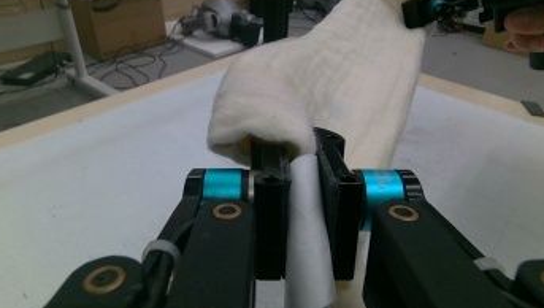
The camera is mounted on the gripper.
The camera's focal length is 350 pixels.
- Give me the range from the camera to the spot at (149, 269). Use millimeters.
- 63 millimeters
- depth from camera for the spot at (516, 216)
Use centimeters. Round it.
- 30 centimeters
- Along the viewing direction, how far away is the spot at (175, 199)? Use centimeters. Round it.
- 30 centimeters
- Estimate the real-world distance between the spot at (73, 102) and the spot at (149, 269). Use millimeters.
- 1980 millimeters
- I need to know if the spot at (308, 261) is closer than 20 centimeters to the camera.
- yes
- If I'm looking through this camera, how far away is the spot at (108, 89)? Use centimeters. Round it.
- 170 centimeters
